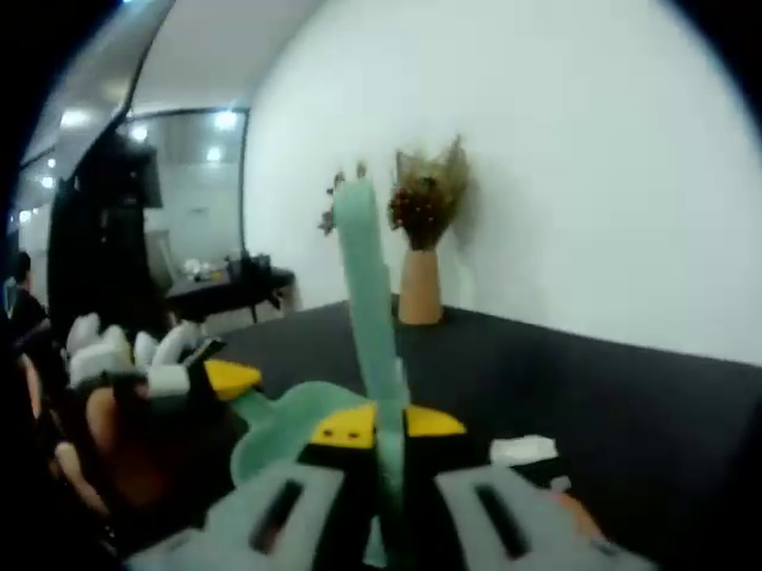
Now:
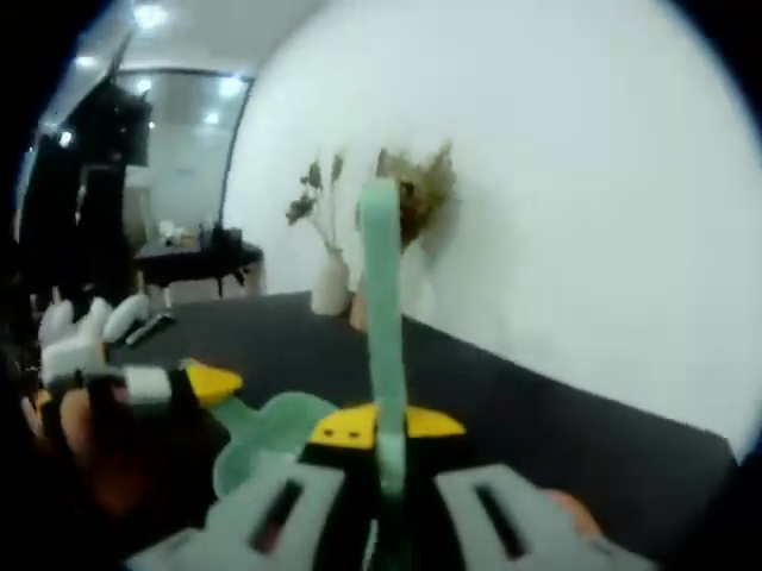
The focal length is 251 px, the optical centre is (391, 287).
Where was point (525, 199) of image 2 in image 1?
[540, 174]
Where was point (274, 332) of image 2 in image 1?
[328, 338]
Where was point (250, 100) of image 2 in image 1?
[250, 129]
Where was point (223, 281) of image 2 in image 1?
[257, 307]
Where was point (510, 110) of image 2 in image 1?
[508, 94]
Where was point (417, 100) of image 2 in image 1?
[419, 101]
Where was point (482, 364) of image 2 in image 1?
[531, 336]
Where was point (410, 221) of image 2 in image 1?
[439, 213]
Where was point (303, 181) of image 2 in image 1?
[329, 192]
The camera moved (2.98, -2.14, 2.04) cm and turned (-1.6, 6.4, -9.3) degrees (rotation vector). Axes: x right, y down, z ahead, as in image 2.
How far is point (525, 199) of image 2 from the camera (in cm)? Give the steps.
Match in image 1: (540, 174)
Lens distortion: too large to triangulate
Estimated depth ≈ 37.4 cm
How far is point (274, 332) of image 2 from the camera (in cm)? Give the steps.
Match in image 1: (328, 338)
Lens distortion: too large to triangulate
Estimated depth ≈ 38.6 cm
